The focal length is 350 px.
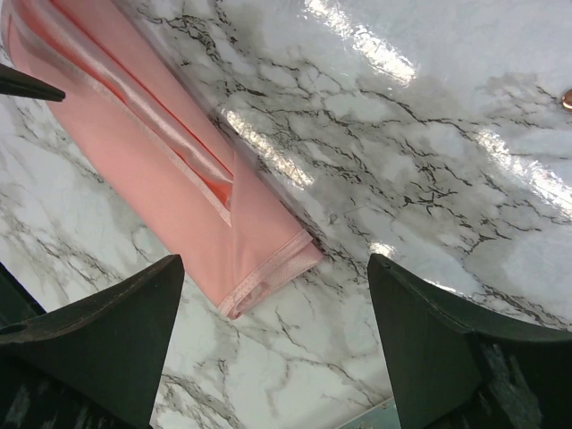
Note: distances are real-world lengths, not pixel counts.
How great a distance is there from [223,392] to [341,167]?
0.202 metres

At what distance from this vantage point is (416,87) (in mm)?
172

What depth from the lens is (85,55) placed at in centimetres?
21.6

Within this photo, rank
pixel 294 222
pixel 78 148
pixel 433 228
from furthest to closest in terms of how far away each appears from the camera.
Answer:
pixel 78 148 → pixel 294 222 → pixel 433 228

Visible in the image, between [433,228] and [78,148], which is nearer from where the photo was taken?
[433,228]

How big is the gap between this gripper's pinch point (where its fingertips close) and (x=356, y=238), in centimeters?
7.1

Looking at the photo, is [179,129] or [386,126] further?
[179,129]

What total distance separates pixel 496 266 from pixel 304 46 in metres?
0.153

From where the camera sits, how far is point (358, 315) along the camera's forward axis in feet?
0.704

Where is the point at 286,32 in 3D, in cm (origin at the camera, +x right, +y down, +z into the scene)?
(-0.1, -10.0, 18.9)

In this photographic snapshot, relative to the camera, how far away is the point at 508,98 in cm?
15.9

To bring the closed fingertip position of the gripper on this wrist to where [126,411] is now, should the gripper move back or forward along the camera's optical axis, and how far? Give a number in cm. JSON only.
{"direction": "back", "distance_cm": 5.2}

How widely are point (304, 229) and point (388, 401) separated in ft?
0.399

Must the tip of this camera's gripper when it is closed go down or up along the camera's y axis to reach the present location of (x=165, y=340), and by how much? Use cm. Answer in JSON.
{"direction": "down", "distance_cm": 2.6}

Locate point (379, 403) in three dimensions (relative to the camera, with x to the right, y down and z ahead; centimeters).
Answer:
(5.8, 12.0, 22.3)

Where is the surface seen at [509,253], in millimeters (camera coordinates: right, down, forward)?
(111, 19, 175)

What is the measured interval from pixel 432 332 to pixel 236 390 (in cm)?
22.7

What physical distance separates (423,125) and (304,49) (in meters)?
0.075

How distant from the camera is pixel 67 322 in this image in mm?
80

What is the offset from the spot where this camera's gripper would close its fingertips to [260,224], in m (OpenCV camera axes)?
(-0.010, -0.015, 0.056)

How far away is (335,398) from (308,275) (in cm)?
8.9

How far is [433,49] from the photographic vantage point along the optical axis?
0.543ft

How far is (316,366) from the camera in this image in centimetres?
23.6

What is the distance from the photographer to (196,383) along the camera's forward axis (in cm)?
28.6

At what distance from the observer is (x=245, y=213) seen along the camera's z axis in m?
0.206

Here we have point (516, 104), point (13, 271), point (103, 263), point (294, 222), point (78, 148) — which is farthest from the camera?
point (13, 271)

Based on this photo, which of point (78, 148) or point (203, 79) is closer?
point (203, 79)
